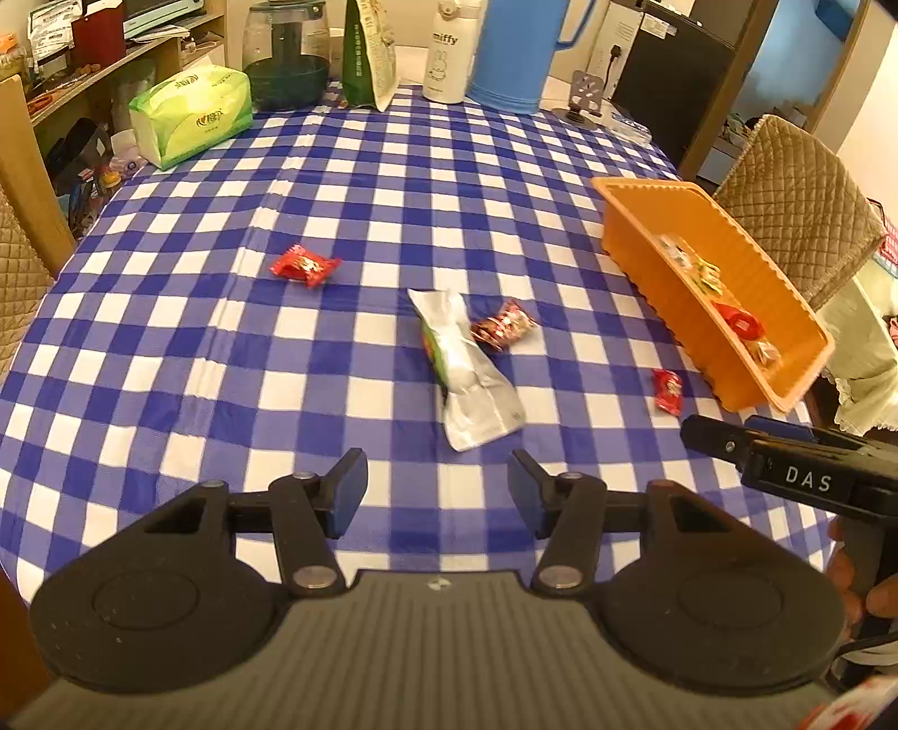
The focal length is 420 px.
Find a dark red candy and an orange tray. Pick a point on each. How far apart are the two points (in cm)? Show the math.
Dark red candy: at (501, 326), depth: about 29.5 cm
Orange tray: at (661, 264), depth: about 32.5 cm
Difference in the image plane: about 16.3 cm
Depth difference = 32.5 - 29.5 = 3.0 cm
Total distance = sqrt(difference in the image plane^2 + depth difference^2) = sqrt(16.3^2 + 3.0^2) = 16.6 cm
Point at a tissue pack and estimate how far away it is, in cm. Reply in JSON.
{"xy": [190, 115], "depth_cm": 35.5}
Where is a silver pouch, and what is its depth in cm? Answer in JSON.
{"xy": [468, 369], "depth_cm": 26.3}
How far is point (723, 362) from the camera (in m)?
0.292
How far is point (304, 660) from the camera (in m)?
0.042
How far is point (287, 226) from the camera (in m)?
0.343
